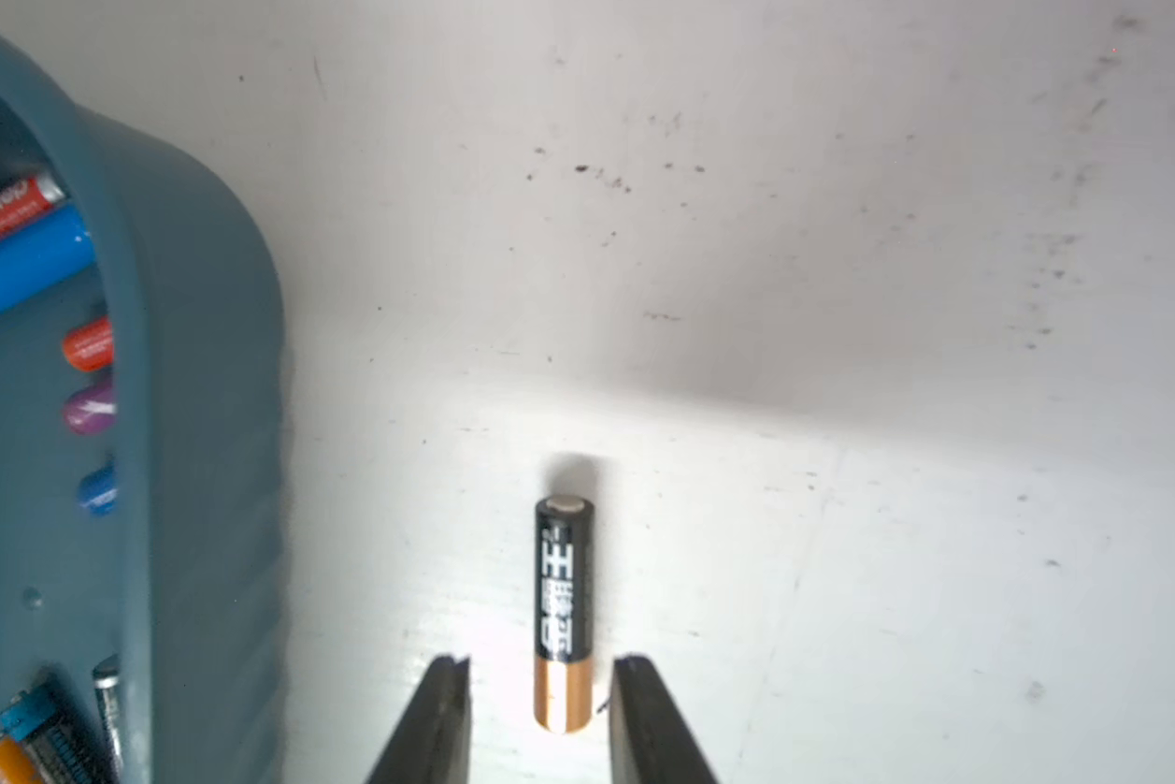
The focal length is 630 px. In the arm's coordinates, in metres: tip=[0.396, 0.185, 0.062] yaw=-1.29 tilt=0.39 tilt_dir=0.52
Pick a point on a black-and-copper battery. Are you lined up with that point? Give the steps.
Black-and-copper battery: pixel (564, 514)
Where the gripper would land: (547, 562)
Gap right in the image ≈ 0.004 m
Gap up in the image ≈ 0.010 m
Image right, in the arm's axes = (cos(yaw), sin(yaw)) = (cos(-1.29), sin(-1.29)) = (0.277, -0.961)
Image up, in the arm's axes = (-sin(yaw), cos(yaw)) = (0.961, 0.277)
Move = gap right * image right + gap up * image up = 0.004 * (0.277, -0.961) + 0.010 * (0.961, 0.277) = (0.011, -0.001) m
Target = tip + move = (0.396, 0.185) + (0.011, -0.001) = (0.407, 0.184) m
Distance to move = sqrt(0.011^2 + (-0.001)^2) = 0.011 m
Lined up (within 0.02 m)? 0.011 < 0.02, so yes
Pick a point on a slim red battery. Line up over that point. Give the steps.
Slim red battery: pixel (28, 198)
Where the gripper would land: (547, 562)
Gap right in the image ≈ -0.121 m
Gap up in the image ≈ 0.074 m
Image right, in the arm's axes = (cos(yaw), sin(yaw)) = (cos(-1.29), sin(-1.29)) = (0.277, -0.961)
Image up, in the arm's axes = (-sin(yaw), cos(yaw)) = (0.961, 0.277)
Move = gap right * image right + gap up * image up = -0.121 * (0.277, -0.961) + 0.074 * (0.961, 0.277) = (0.038, 0.137) m
Target = tip + move = (0.396, 0.185) + (0.038, 0.137) = (0.434, 0.322) m
Distance to move = sqrt(0.038^2 + 0.137^2) = 0.142 m
Lined up before moving (within 0.02 m)? 0.142 >= 0.02, so no
